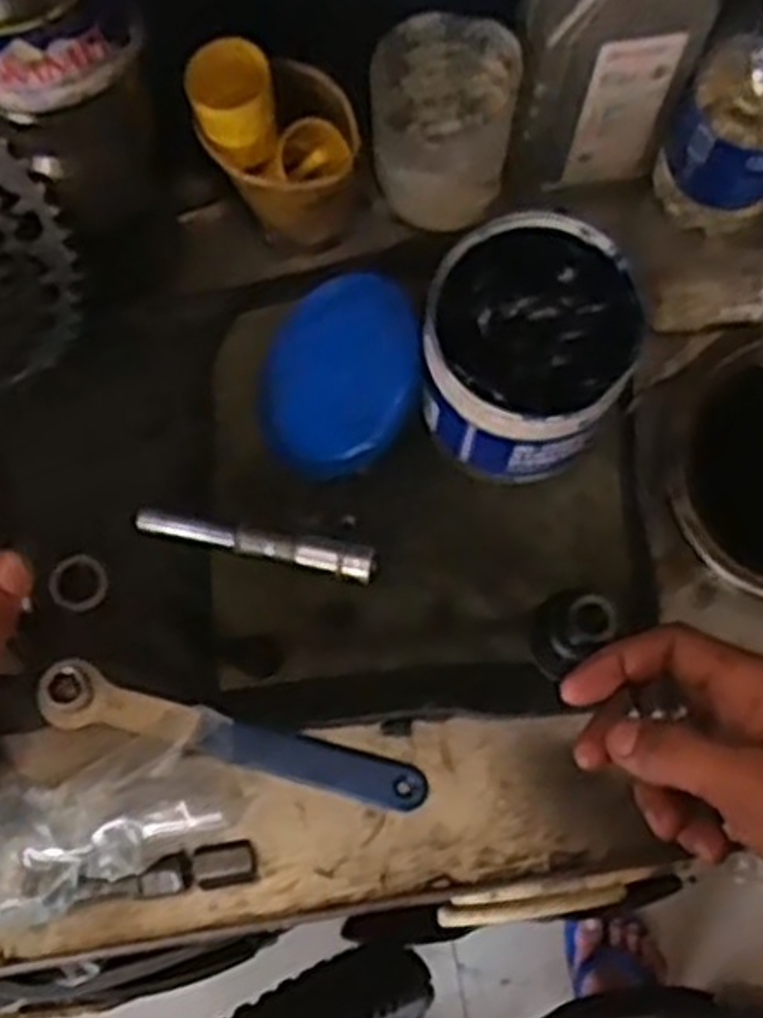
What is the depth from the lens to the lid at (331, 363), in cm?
59.1
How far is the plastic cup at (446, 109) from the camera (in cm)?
59.6
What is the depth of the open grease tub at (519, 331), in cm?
57.4
